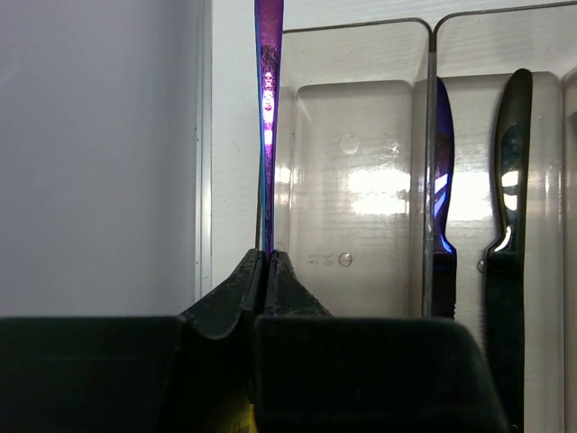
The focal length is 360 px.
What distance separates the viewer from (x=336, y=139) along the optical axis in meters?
0.226

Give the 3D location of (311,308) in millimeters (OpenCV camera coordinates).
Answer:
(7, 22, 86)

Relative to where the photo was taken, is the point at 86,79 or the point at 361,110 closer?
the point at 86,79

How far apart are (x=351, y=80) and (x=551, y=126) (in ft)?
0.381

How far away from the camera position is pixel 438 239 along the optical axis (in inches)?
7.97

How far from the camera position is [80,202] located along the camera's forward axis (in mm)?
180

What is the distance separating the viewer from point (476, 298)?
20.0 centimetres

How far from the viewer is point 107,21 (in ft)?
0.670

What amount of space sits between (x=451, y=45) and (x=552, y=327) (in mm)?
158

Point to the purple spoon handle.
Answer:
(268, 108)

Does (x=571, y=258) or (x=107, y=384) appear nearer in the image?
(x=107, y=384)

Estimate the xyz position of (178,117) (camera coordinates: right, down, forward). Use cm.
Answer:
(-7.9, -7.8, 27.0)

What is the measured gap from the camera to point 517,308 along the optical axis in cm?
19.1

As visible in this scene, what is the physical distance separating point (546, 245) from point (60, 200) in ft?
0.836

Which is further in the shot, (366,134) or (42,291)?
(366,134)

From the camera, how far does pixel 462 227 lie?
0.204 m

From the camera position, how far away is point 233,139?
245 millimetres

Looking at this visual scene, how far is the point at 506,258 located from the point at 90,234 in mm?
226
